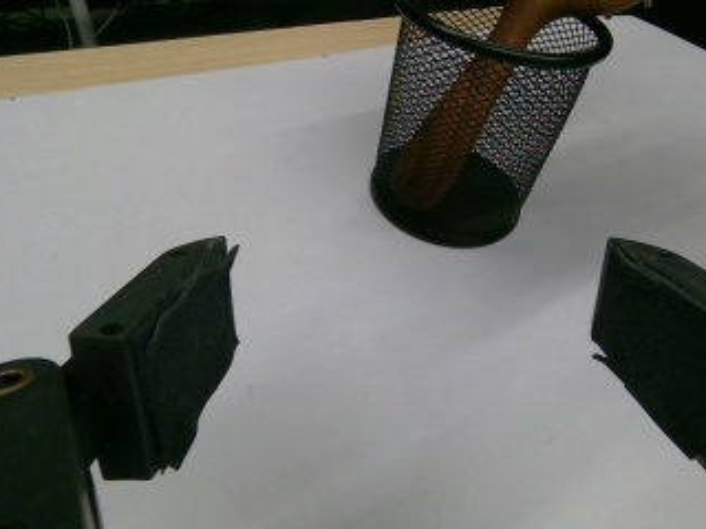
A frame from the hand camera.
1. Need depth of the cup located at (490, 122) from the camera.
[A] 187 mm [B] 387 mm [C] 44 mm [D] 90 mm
A
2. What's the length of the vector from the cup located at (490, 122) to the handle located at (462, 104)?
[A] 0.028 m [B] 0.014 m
B
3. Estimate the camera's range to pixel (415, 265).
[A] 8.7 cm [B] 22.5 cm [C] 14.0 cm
B
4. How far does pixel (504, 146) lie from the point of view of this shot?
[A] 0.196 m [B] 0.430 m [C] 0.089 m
A
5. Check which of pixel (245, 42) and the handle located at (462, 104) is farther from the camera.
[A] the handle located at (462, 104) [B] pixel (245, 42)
B
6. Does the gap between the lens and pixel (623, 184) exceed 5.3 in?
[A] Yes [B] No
A
